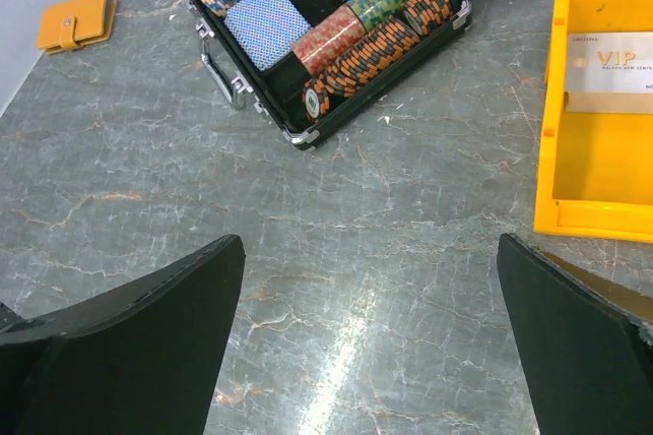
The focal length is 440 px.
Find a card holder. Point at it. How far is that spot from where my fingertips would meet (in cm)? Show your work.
Where the fingertips would meet: pixel (370, 243), depth ≈ 14.9 cm
Card holder: pixel (77, 19), depth ≈ 57.1 cm
Ahead = object depth - fingertip depth = 57.1 - 14.9 = 42.2 cm
Right of the fingertips ≈ -38.8 cm
Down from the fingertips ≈ -24.5 cm
Distance = sqrt(ahead^2 + right^2 + down^2) = sqrt(42.2^2 + (-38.8)^2 + (-24.5)^2) = 62.3 cm
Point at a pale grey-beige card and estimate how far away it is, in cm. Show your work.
Position in the image: (631, 69)
Opposite edges: (630, 33), (630, 113)
Apparent size = 113 - 33 = 80 px
Physical size ≈ 6.2 cm
Depth = focal length * physical size / apparent size = 440 * 6.2 / 80 = 34.1 cm
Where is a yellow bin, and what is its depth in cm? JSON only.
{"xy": [646, 216], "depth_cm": 28.9}
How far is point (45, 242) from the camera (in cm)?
48.6
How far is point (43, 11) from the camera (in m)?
0.63
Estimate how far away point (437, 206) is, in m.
0.38
